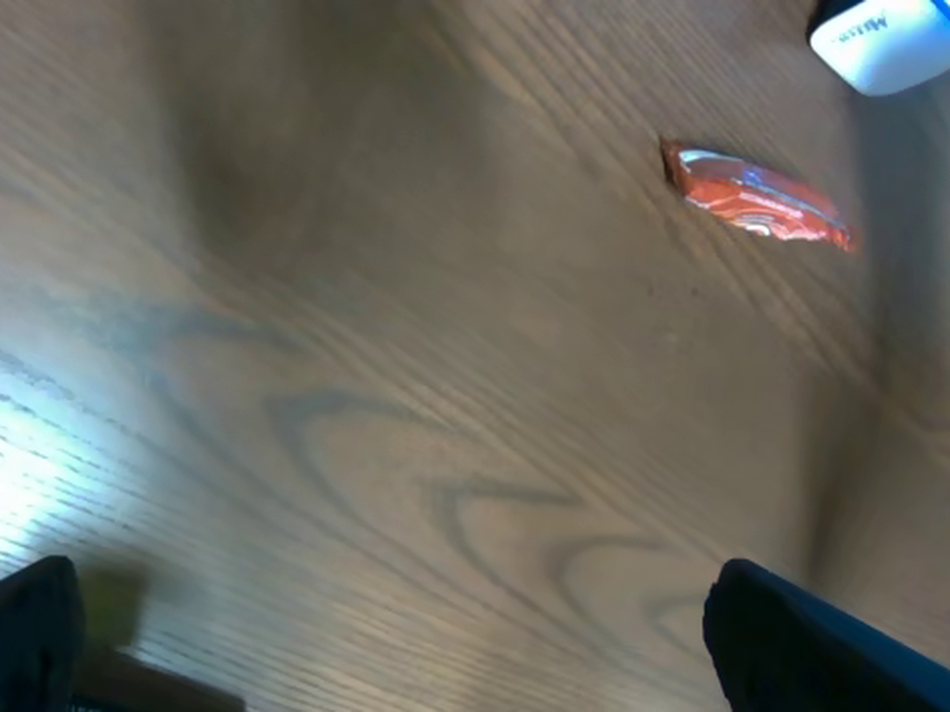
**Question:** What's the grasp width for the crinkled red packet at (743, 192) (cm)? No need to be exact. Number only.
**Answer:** 4

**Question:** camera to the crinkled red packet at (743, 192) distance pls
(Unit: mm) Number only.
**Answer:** 426

